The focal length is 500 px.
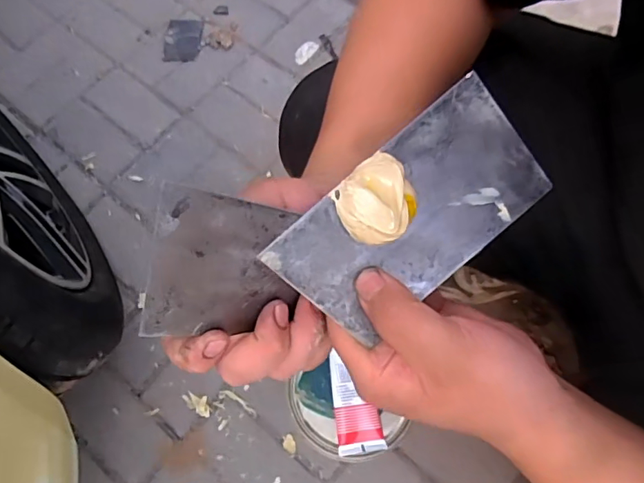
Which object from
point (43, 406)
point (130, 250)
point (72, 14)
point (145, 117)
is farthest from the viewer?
point (72, 14)

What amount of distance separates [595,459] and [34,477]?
34.8 cm

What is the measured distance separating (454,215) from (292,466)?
0.573 meters

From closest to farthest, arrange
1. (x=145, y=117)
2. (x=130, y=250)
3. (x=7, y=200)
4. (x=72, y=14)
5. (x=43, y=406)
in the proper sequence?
(x=43, y=406) → (x=7, y=200) → (x=130, y=250) → (x=145, y=117) → (x=72, y=14)

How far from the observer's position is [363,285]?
0.817 ft

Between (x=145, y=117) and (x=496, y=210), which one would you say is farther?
(x=145, y=117)

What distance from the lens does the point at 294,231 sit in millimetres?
241

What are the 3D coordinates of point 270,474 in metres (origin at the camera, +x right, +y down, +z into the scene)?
(-0.075, 0.331, 0.712)

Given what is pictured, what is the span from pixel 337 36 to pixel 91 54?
48.8 centimetres

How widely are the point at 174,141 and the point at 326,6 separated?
40.0 cm

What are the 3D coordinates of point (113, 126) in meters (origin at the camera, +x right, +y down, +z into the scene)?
(-0.386, -0.212, 0.905)

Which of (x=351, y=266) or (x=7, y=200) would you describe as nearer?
(x=351, y=266)

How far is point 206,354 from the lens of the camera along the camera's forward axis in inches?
9.64

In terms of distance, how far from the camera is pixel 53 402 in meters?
0.395

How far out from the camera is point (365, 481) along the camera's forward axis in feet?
2.318

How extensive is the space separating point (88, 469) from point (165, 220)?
688 millimetres

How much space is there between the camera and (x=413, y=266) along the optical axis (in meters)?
0.260

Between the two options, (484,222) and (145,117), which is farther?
(145,117)

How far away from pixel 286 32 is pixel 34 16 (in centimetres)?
54.6

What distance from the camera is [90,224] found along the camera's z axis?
0.834 meters

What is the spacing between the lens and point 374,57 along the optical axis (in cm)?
32.3

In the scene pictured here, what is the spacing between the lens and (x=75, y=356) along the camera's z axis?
50.7 centimetres

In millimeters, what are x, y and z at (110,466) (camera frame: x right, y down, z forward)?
(-313, 331, 725)
